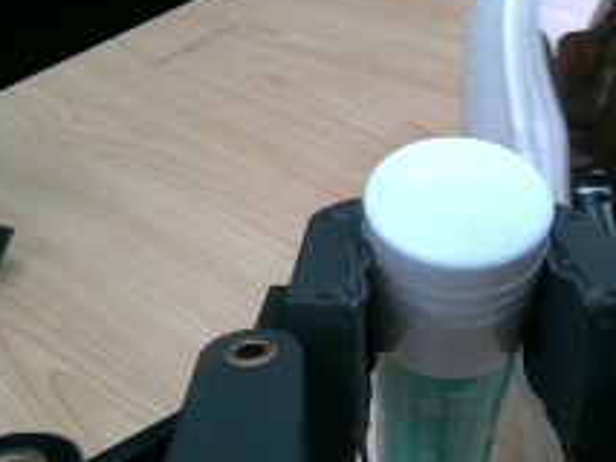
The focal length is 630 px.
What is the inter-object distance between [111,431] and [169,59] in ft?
1.028

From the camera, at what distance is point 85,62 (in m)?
0.502

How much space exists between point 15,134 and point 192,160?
135 millimetres

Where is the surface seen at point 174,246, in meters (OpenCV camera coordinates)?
(-0.063, 0.008, 0.320)

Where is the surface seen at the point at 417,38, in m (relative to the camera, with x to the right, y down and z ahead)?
(0.081, -0.141, 0.450)

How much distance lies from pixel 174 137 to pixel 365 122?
0.384 ft

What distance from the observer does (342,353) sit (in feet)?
0.240

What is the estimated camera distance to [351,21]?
0.488 m

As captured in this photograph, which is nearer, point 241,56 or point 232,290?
point 232,290

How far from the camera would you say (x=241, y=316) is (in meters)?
0.279

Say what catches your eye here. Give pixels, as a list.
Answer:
- upright tube [449, 330]

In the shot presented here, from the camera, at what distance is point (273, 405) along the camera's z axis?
62 mm

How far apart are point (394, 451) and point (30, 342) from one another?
23.1 centimetres

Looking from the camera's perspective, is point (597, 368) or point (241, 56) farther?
point (241, 56)

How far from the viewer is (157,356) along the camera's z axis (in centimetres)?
27.0

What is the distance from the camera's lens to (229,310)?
0.282m

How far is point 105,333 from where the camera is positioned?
0.938 ft

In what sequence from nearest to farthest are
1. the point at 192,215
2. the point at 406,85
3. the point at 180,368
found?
1. the point at 180,368
2. the point at 192,215
3. the point at 406,85
